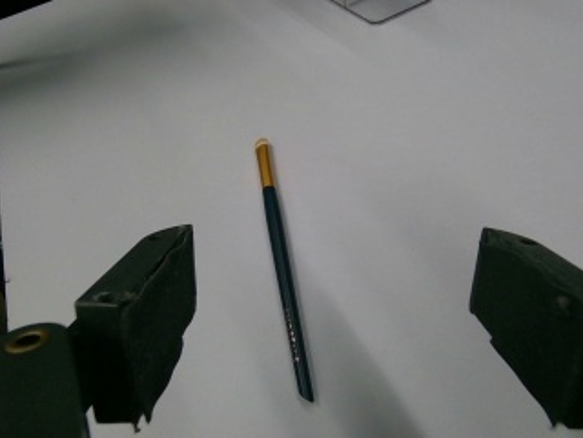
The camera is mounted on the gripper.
Question: I'd like the distance from the camera to the surface at (361,141).
Answer: 9.0 inches.

Question: Tell me the distance between the camera and the surface at (51,232).
Answer: 9.2 inches.

Question: How far into the scene is the surface at (432,165), counting from the camera?
Answer: 8.2 inches.

Question: distance from the surface at (361,141) to the surface at (410,75)?
Answer: 2.7 inches.

